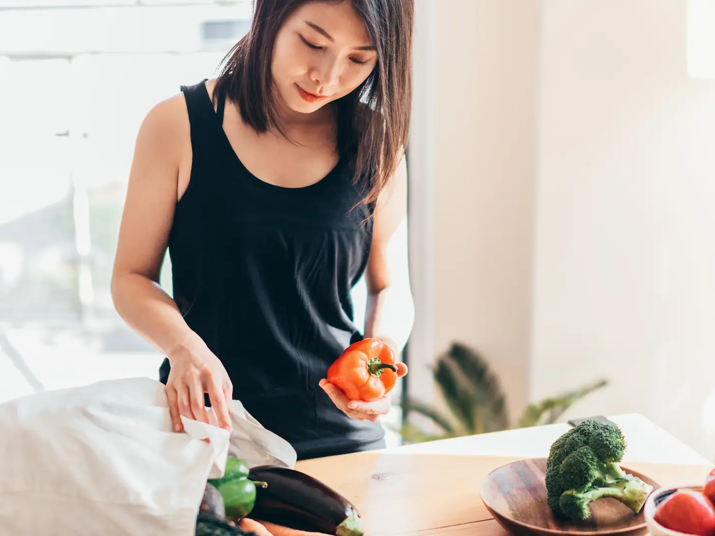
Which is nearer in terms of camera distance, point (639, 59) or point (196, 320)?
point (196, 320)

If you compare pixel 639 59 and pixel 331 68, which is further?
pixel 639 59

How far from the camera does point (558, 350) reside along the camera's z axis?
2.73 metres

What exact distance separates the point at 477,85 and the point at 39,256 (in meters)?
1.75

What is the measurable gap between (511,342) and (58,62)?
74.0 inches

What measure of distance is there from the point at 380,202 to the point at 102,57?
1.75m

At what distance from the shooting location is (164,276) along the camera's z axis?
10.1ft

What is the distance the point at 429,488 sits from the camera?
1252 millimetres

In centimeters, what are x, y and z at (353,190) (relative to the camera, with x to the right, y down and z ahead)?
(-1, -14, 150)

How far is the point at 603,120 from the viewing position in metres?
2.55

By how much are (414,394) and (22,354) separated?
1533 mm

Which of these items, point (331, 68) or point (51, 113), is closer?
point (331, 68)

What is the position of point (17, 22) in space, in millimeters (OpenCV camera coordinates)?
(-1179, -853, 2850)

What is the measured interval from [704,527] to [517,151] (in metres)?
2.00

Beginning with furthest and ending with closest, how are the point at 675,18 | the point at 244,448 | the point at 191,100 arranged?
the point at 675,18, the point at 191,100, the point at 244,448

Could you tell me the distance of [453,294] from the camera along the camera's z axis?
2.89 metres

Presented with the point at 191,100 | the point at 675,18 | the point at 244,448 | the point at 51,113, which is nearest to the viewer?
the point at 244,448

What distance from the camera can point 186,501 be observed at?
957 millimetres

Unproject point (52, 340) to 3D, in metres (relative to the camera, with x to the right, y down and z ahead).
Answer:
(-1.19, 0.28, 3.22)

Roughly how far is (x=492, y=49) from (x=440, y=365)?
1102 mm

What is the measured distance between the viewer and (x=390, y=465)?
134cm

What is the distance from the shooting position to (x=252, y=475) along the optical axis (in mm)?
1110

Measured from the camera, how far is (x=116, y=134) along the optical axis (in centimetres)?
293
